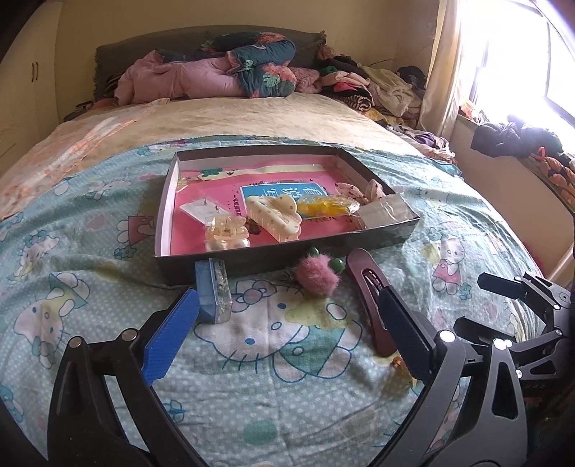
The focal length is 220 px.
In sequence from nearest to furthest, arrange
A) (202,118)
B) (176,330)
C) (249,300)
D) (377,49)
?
(176,330) → (249,300) → (202,118) → (377,49)

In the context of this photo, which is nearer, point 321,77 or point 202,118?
point 202,118

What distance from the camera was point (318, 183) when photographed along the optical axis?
13.70 inches

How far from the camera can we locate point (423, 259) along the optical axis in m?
0.234

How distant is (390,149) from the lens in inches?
23.77

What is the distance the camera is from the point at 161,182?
29.5cm

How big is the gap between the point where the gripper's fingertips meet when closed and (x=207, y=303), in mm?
57

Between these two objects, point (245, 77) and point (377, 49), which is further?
point (377, 49)

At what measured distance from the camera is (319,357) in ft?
0.477

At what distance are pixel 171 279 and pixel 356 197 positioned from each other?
23.9 centimetres

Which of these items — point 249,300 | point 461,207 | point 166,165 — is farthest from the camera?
point 461,207

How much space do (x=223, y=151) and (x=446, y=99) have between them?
1901mm

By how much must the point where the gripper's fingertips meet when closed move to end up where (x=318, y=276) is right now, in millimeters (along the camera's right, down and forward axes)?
(26, 4, 47)

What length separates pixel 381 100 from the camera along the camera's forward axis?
1424 mm

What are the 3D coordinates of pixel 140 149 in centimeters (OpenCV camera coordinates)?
(-30.4, -16.4, 36.4)

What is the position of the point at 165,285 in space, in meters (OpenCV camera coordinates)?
(-0.110, 0.051, 0.174)

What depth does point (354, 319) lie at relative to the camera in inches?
6.81

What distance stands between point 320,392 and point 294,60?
2084mm

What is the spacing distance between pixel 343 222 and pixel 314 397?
0.679 ft

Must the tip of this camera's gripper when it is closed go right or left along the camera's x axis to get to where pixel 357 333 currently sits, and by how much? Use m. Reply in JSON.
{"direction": "right", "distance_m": 0.059}

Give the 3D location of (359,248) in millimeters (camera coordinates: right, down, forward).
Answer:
(73, 20, 215)

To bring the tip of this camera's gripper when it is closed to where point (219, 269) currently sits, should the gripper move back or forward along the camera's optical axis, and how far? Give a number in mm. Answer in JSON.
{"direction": "forward", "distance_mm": 35}

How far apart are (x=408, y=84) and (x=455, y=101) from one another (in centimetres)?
46.6

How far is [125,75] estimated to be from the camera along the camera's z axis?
3.266ft

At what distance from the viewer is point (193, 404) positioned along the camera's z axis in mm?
104

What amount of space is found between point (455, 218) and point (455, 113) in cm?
173.3
